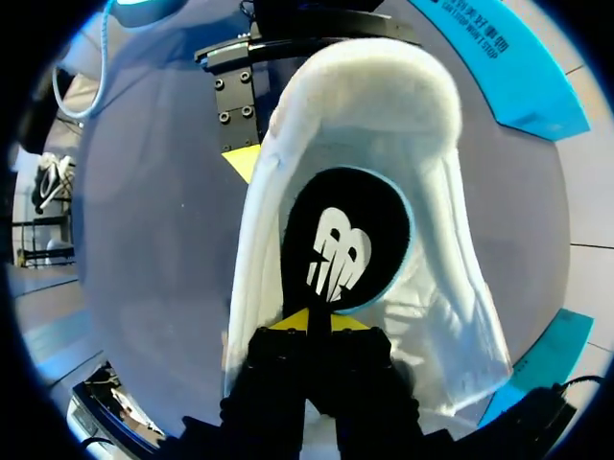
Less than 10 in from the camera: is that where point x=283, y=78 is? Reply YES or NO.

YES.

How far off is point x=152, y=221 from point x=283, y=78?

Around 7.0 in.

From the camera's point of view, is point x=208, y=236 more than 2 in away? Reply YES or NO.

YES.

